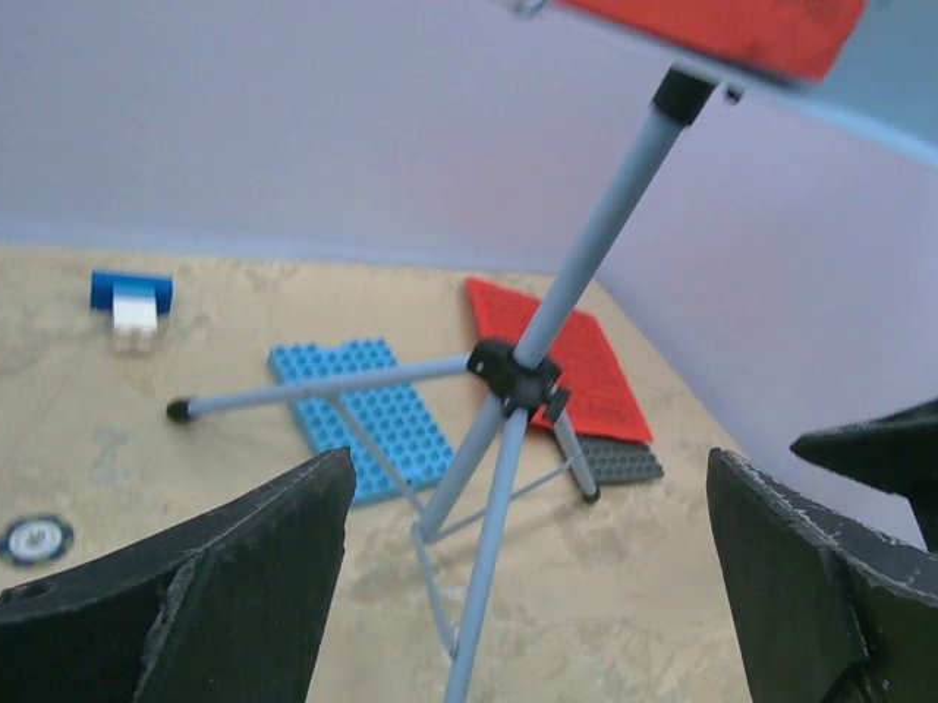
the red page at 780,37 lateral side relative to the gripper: right
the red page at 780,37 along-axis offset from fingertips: 17 cm
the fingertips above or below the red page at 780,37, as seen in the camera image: below
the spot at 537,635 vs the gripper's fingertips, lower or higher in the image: lower
